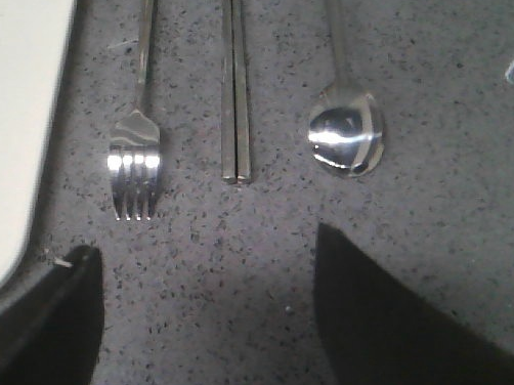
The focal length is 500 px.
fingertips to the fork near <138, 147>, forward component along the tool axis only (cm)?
Approx. 13.1 centimetres

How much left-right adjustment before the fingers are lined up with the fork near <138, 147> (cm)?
3.5 centimetres left

